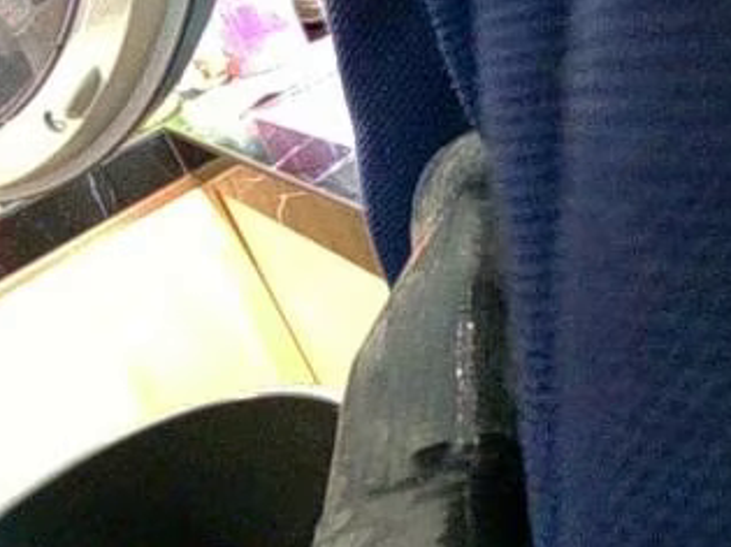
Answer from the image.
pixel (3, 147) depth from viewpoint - 360 mm
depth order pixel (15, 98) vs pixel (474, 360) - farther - pixel (15, 98)
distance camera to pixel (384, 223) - 110 mm
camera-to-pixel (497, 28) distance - 58 mm
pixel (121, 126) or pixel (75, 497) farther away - pixel (75, 497)
